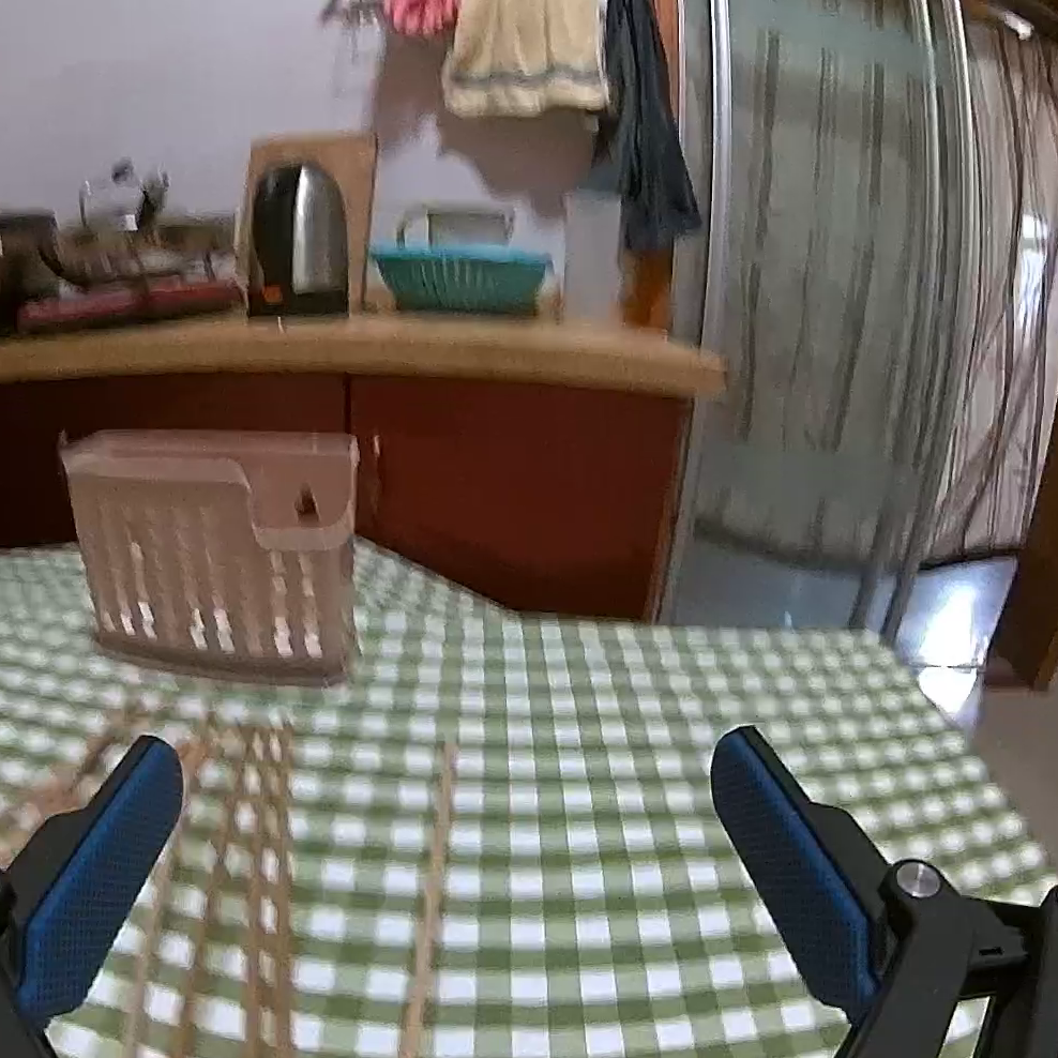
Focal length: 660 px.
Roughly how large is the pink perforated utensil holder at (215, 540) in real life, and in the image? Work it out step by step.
Physical size ≈ 15.6 cm
Edge pixels: (207, 673), (210, 433)
Size in pixels = √((210 - 207)² + (673 - 433)²) = 240 px
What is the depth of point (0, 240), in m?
0.827
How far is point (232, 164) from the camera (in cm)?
110.0
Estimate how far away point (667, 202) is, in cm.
98.1
